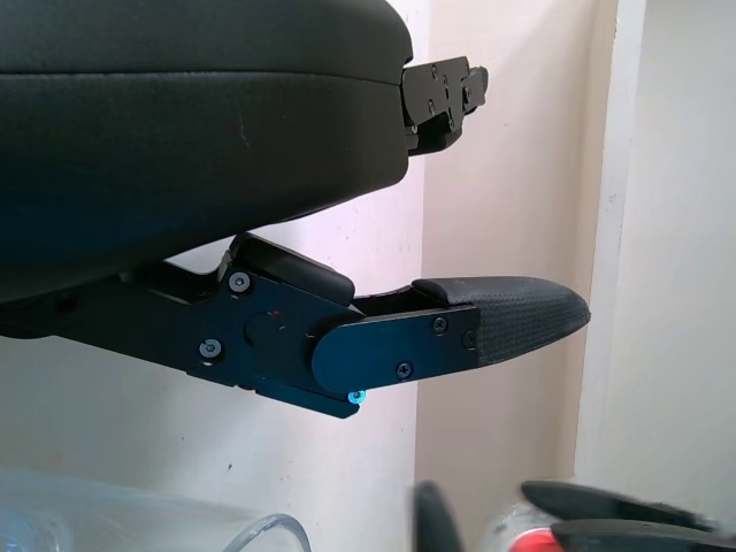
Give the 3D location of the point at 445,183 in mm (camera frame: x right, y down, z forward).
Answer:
(129, -126, 511)

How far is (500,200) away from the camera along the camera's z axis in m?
0.49

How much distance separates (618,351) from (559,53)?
413mm

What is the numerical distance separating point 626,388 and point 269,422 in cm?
52.4

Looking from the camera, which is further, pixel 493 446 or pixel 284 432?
pixel 493 446

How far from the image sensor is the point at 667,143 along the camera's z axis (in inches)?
16.38

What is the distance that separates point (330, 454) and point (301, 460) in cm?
4.1

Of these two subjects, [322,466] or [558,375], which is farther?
[558,375]

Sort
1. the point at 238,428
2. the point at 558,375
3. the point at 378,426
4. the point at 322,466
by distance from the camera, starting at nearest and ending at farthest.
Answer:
the point at 238,428
the point at 322,466
the point at 378,426
the point at 558,375

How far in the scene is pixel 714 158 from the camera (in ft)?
1.34

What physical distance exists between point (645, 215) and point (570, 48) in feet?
0.79

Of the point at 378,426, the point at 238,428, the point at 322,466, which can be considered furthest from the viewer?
the point at 378,426

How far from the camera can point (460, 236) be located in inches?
20.33

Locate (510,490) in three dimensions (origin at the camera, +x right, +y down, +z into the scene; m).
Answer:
(0.236, 0.350, 0.532)

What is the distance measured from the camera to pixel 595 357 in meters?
0.38

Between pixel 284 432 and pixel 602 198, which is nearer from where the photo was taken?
pixel 284 432

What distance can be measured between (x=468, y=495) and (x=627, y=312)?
370 millimetres

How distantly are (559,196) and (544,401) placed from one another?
0.30 m

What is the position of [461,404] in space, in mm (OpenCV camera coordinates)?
(162, 216, 539)

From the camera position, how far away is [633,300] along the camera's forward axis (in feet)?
1.50

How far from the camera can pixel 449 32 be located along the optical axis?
480 mm

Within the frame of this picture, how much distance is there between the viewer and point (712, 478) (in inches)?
18.72

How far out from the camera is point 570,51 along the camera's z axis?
17.66 inches
